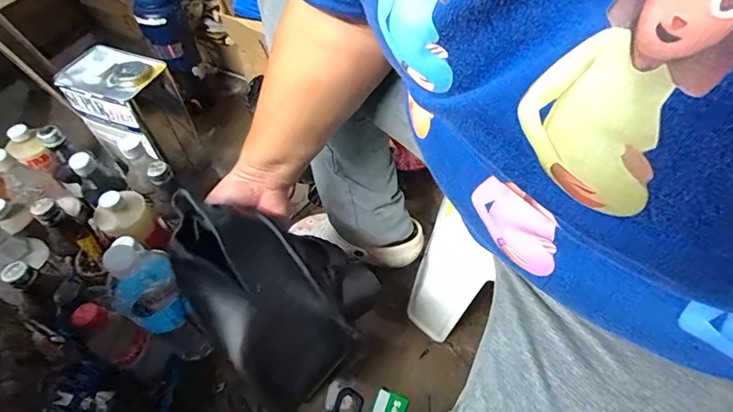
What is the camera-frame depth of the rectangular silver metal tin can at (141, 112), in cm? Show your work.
Opposite edges: (92, 45), (190, 172)
Physical size parallel to the image plane: about 29.5 cm
Size in the image = sqrt((190 - 92)^2 + (172 - 45)^2) = 160 px
Focal length: about 420 px
Depth = focal length * physical size / size in the image = 420 * 29.5 / 160 = 77.4 cm
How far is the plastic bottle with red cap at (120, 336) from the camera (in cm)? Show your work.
Opposite edges: (71, 312), (164, 370)
Physical size parallel to the image plane: about 14.0 cm
Size in the image = sqrt((164 - 71)^2 + (370 - 312)^2) = 110 px
Depth = focal length * physical size / size in the image = 420 * 14.0 / 110 = 53.5 cm
